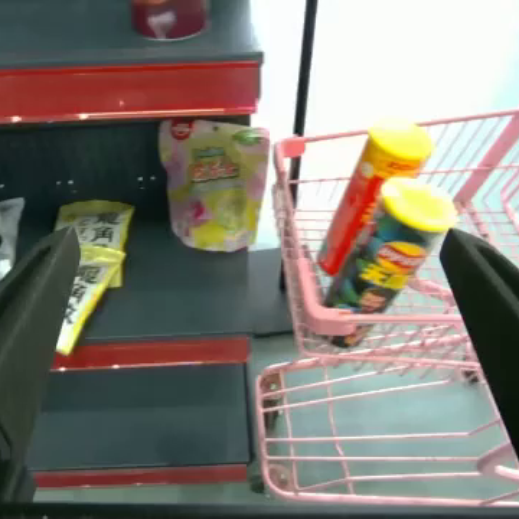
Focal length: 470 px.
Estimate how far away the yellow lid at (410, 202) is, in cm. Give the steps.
Physical size ≈ 6.9 cm
Endpoints: (381, 191), (456, 220)
Apparent size = √((456 − 381)² + (220 − 191)²) = 80 px
Depth = focal length × physical size ÷ apparent size = 470 × 6.9 ÷ 80 = 40.5 cm
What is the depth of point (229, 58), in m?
0.371
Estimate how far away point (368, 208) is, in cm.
53.7
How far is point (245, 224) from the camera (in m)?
0.764
